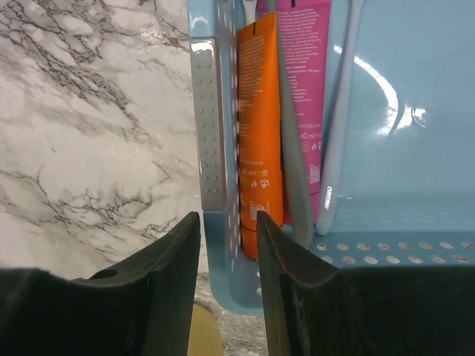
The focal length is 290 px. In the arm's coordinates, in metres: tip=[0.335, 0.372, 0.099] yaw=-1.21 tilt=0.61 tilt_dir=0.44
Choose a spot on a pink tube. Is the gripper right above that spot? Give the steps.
Pink tube: at (304, 67)
Going straight down, the gripper lands at: (228, 218)
Error right in the image ~ 0.045 m
Error up in the image ~ 0.078 m
Image right, in the arm's axes = (cos(yaw), sin(yaw)) = (cos(-1.21), sin(-1.21)) = (0.353, -0.936)
Image up, in the arm's axes = (-sin(yaw), cos(yaw)) = (0.936, 0.353)
Move = error right * image right + error up * image up = 0.045 * (0.353, -0.936) + 0.078 * (0.936, 0.353) = (0.089, -0.015) m
Goal = tip + move = (0.335, 0.372) + (0.089, -0.015) = (0.424, 0.357) m
Distance to move = sqrt(0.089**2 + (-0.015)**2) = 0.090 m
Lined up (within 0.02 m)? 0.090 >= 0.02, so no
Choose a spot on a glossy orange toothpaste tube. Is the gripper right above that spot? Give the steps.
Glossy orange toothpaste tube: at (259, 141)
Going straight down, the gripper lands at: (228, 218)
Error right in the image ~ 0.016 m
Error up in the image ~ 0.034 m
Image right, in the arm's axes = (cos(yaw), sin(yaw)) = (cos(-1.21), sin(-1.21)) = (0.353, -0.936)
Image up, in the arm's axes = (-sin(yaw), cos(yaw)) = (0.936, 0.353)
Move = error right * image right + error up * image up = 0.016 * (0.353, -0.936) + 0.034 * (0.936, 0.353) = (0.037, -0.003) m
Goal = tip + move = (0.335, 0.372) + (0.037, -0.003) = (0.372, 0.369) m
Distance to move = sqrt(0.037**2 + (-0.003)**2) = 0.037 m
Lined up (within 0.02 m)? 0.037 >= 0.02, so no
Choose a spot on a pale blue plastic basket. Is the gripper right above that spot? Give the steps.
Pale blue plastic basket: at (386, 248)
Going straight down, the gripper lands at: (228, 218)
Error right in the image ~ 0.109 m
Error up in the image ~ -0.049 m
Image right, in the arm's axes = (cos(yaw), sin(yaw)) = (cos(-1.21), sin(-1.21)) = (0.353, -0.936)
Image up, in the arm's axes = (-sin(yaw), cos(yaw)) = (0.936, 0.353)
Move = error right * image right + error up * image up = 0.109 * (0.353, -0.936) + (-0.049) * (0.936, 0.353) = (-0.007, -0.119) m
Goal = tip + move = (0.335, 0.372) + (-0.007, -0.119) = (0.328, 0.253) m
Distance to move = sqrt((-0.007)**2 + (-0.119)**2) = 0.119 m
Lined up (within 0.02 m)? 0.119 >= 0.02, so no
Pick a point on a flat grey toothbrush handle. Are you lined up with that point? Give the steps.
Flat grey toothbrush handle: at (295, 163)
Going straight down, the gripper lands at: (228, 218)
Error right in the image ~ 0.038 m
Error up in the image ~ 0.020 m
Image right, in the arm's axes = (cos(yaw), sin(yaw)) = (cos(-1.21), sin(-1.21)) = (0.353, -0.936)
Image up, in the arm's axes = (-sin(yaw), cos(yaw)) = (0.936, 0.353)
Move = error right * image right + error up * image up = 0.038 * (0.353, -0.936) + 0.020 * (0.936, 0.353) = (0.032, -0.029) m
Goal = tip + move = (0.335, 0.372) + (0.032, -0.029) = (0.367, 0.343) m
Distance to move = sqrt(0.032**2 + (-0.029)**2) = 0.043 m
Lined up (within 0.02 m)? 0.043 >= 0.02, so no
